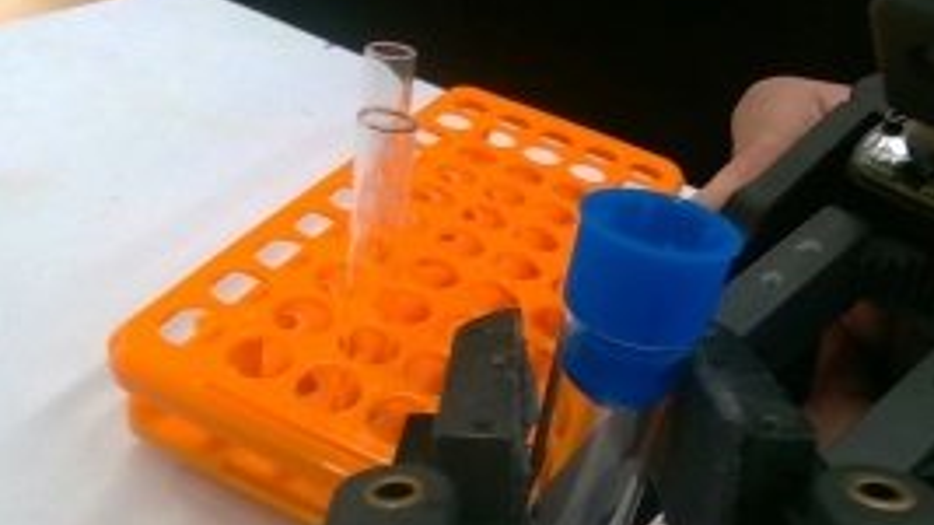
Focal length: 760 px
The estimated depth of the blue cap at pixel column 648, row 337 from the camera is 8.3 centimeters.
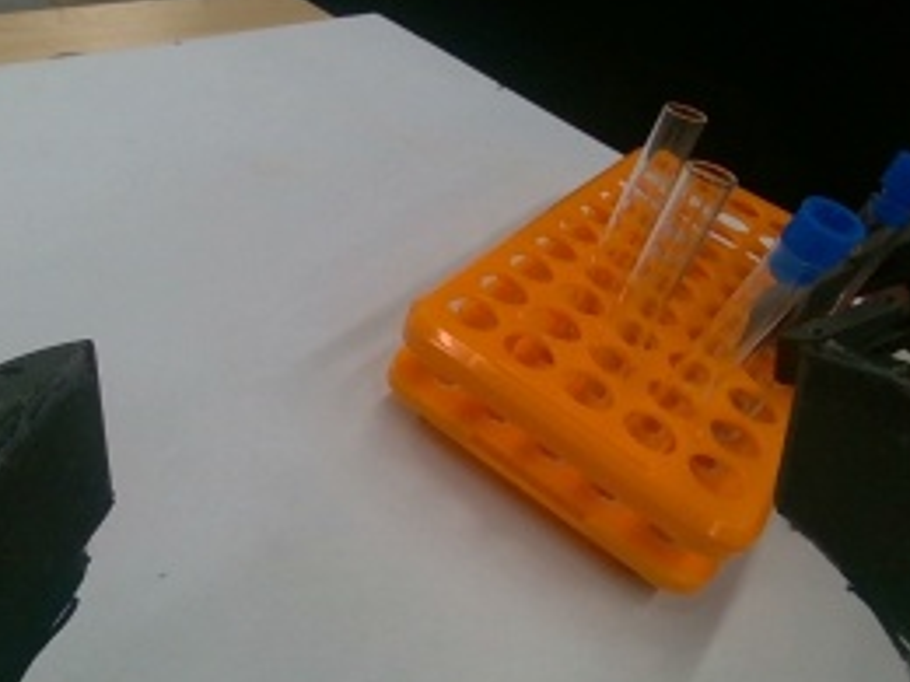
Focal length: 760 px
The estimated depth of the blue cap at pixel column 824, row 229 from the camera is 18.7 centimeters.
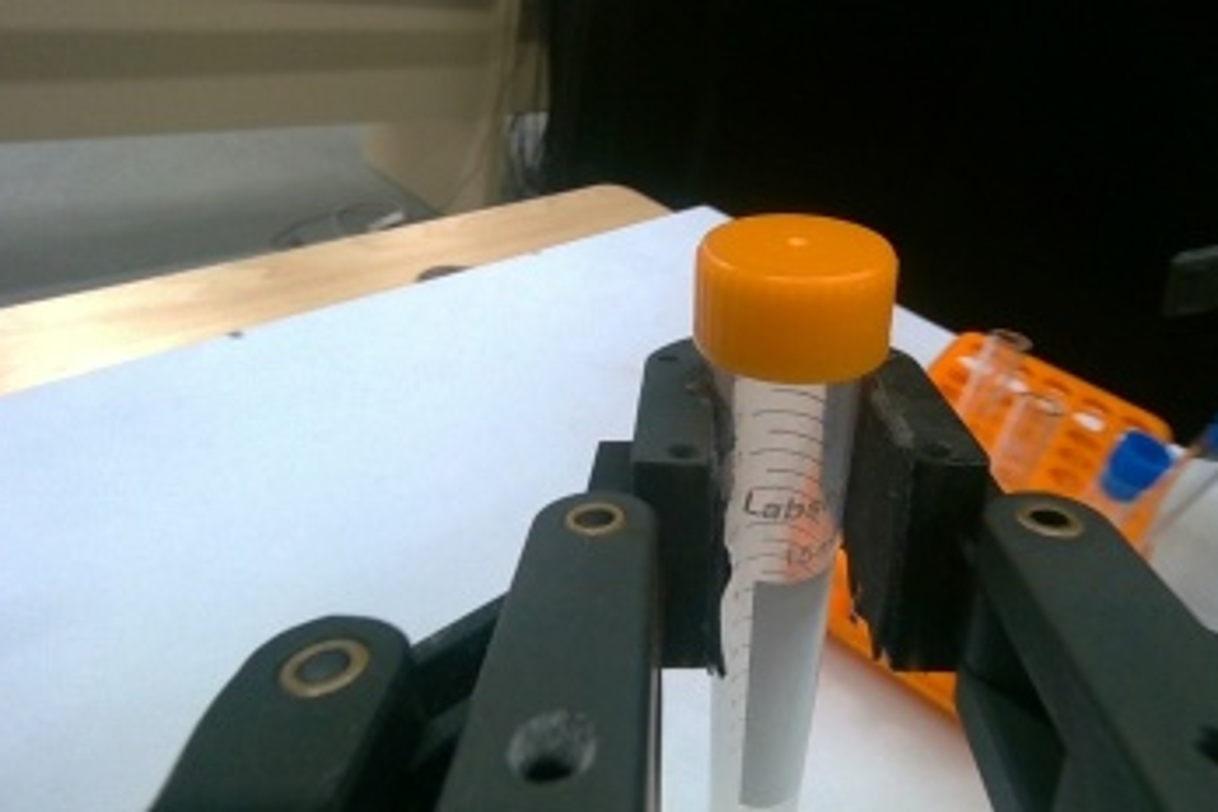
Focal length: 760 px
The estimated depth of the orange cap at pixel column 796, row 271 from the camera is 8.4 centimeters.
